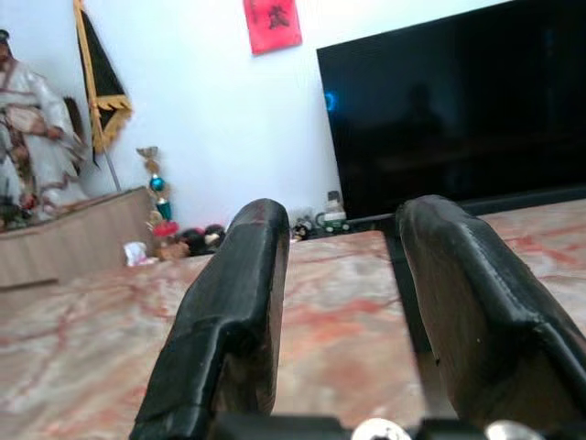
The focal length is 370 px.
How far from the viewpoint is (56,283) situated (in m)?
1.090

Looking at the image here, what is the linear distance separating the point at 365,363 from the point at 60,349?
0.529 m

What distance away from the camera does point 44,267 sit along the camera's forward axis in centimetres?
107.7

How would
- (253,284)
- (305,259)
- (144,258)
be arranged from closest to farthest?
(253,284) → (305,259) → (144,258)

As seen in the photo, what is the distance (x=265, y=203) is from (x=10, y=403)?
0.617 meters

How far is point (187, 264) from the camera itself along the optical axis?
0.943 metres

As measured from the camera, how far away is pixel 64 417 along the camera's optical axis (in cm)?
44.5

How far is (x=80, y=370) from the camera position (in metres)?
0.543

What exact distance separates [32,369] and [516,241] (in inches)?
34.38

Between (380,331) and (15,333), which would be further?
(15,333)

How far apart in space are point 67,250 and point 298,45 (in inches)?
42.29

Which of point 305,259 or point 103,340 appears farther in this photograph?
point 305,259

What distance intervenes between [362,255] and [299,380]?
0.394m

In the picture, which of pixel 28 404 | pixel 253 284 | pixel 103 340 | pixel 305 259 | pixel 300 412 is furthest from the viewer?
pixel 305 259

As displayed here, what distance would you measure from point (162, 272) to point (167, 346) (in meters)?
0.924

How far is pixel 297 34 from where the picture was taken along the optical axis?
135.1 centimetres

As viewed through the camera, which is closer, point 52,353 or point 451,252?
point 451,252

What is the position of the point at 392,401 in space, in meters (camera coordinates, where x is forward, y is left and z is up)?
(0.370, -0.100, -0.188)

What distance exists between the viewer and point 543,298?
0.196ft

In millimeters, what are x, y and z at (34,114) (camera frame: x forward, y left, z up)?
(1313, 957, 380)

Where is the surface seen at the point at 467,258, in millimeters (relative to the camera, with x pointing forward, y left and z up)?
(65, -31, -7)

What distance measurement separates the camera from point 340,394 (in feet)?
1.295

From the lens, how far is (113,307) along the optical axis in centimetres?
77.3
